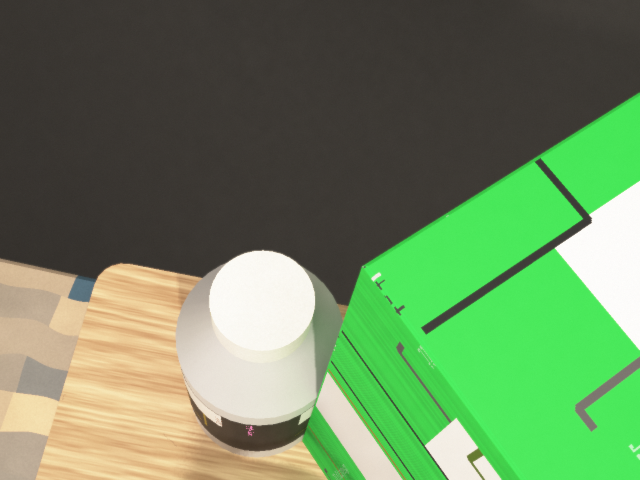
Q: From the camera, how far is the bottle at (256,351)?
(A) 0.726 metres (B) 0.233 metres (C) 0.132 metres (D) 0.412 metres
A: (B) 0.233 metres
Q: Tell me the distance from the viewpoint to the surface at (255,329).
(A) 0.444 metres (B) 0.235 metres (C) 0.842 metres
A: (B) 0.235 metres
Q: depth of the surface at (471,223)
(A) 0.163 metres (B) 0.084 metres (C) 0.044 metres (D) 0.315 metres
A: (A) 0.163 metres
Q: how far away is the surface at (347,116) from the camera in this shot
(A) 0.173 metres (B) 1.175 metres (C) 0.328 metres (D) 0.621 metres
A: (B) 1.175 metres
